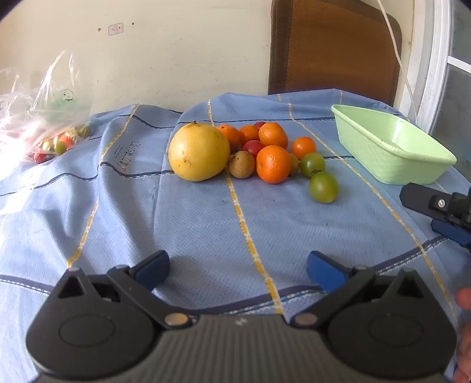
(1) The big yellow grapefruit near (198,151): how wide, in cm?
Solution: 6.0 cm
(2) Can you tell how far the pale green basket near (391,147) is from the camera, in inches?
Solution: About 7.2 in from the camera.
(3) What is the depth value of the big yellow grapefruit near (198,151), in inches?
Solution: 7.6 in, roughly.
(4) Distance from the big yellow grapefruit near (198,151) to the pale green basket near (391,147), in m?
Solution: Just about 0.194 m.
